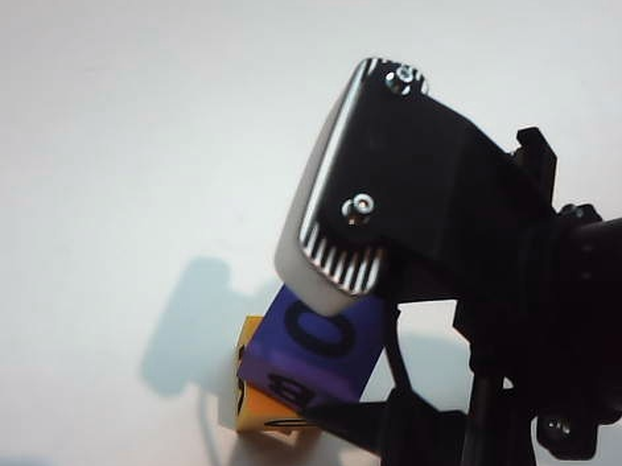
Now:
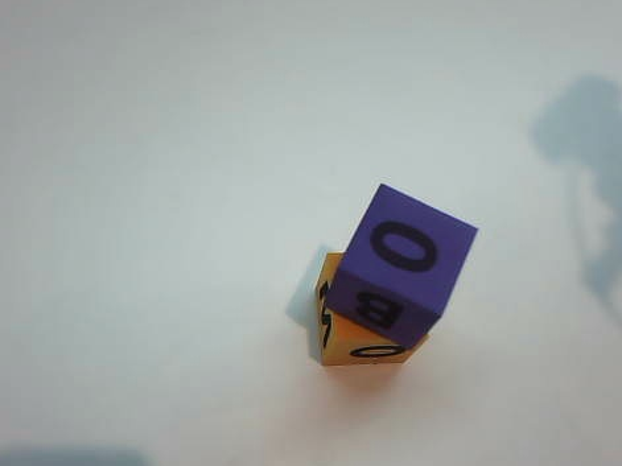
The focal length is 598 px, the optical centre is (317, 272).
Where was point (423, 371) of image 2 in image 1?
hidden
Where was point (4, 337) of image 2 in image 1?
out of view
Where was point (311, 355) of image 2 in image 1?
[222, 424]
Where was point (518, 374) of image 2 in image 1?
hidden
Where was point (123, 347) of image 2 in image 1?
[11, 426]
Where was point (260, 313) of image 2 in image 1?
[168, 380]
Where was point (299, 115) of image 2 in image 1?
[211, 162]
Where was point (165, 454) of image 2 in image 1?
out of view
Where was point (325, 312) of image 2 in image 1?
[237, 383]
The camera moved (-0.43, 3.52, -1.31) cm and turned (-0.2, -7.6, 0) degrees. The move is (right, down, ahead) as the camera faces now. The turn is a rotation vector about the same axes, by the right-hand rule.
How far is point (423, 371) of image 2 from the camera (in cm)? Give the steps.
Same point in image 1: hidden, so can't triangulate
Estimated depth ≈ 35.9 cm
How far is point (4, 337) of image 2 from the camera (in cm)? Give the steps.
Same point in image 1: out of view, so can't triangulate
Estimated depth ≈ 33.5 cm
